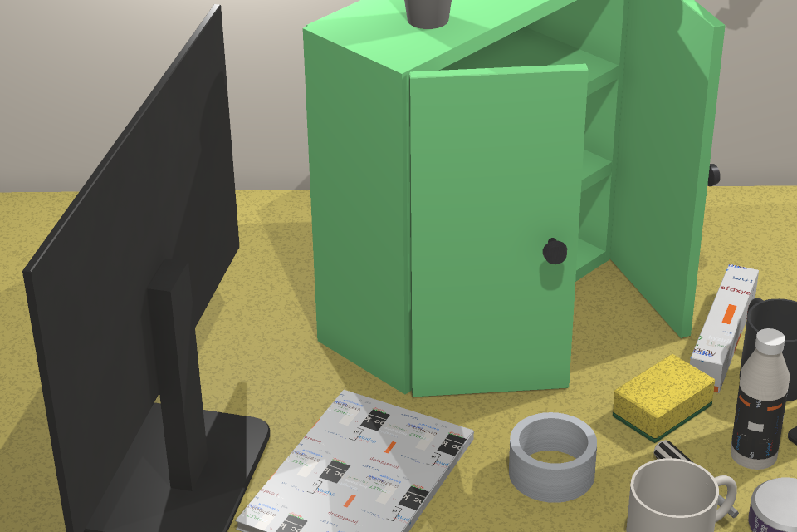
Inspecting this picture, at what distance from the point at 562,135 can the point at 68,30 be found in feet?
2.518

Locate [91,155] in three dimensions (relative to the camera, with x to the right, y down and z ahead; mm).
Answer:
(-426, -153, 2349)

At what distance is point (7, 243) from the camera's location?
2.277 metres

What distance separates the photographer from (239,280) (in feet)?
7.223

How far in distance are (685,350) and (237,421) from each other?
0.556m

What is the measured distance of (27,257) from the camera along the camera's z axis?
2250 millimetres

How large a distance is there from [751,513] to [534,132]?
467 mm

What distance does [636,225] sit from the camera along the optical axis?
2132 millimetres

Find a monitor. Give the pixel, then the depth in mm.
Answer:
(144, 317), 1714 mm

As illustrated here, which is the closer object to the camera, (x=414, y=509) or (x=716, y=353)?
(x=414, y=509)

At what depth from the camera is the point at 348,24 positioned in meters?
1.855

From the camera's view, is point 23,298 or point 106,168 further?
point 23,298

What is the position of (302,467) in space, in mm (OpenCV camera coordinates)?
(-107, 224, 1883)

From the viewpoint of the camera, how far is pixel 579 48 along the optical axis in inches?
82.44

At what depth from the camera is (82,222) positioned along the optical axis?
4.993 ft

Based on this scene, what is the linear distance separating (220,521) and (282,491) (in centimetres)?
7.8

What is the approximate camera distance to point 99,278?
5.180ft

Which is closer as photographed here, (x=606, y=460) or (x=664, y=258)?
(x=606, y=460)
